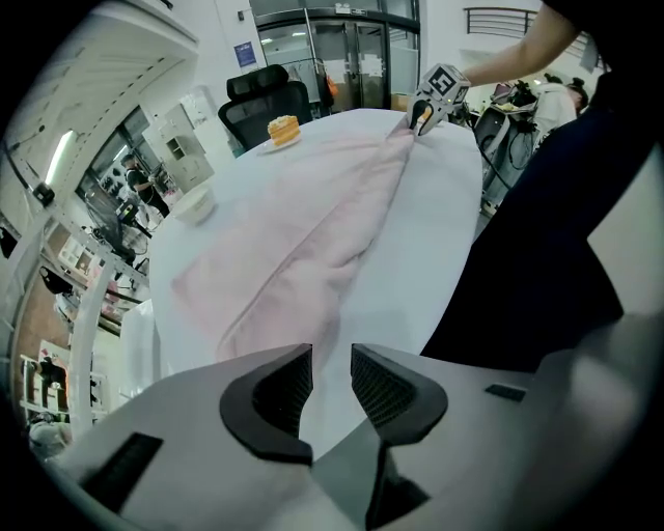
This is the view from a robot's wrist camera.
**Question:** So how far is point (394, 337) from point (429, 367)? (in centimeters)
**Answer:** Just about 5.8 centimeters.

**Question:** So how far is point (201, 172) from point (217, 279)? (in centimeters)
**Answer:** Just about 365.0 centimeters.

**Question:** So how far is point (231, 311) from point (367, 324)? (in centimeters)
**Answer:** Just about 14.4 centimeters.

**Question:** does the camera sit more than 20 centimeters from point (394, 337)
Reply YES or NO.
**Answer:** NO

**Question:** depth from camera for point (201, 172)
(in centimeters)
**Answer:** Close to 225.3 centimeters.

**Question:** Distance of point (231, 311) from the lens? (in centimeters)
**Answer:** Close to 15.2 centimeters.

